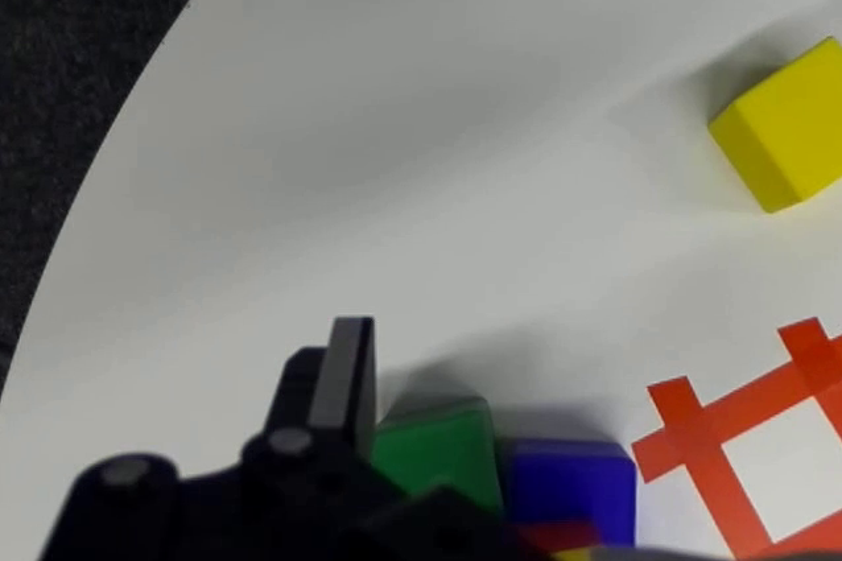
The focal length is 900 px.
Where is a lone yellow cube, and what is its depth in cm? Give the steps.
Pixel: (809, 126)
Edge pixels: (768, 75), (837, 179)
Apparent size = sqrt((837 - 768)^2 + (179 - 75)^2) = 125 px
Physical size ≈ 5.0 cm
Depth = focal length * physical size / apparent size = 900 * 5.0 / 125 = 36.0 cm
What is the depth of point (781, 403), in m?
0.402
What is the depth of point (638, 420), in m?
0.407
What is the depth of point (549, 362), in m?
0.412
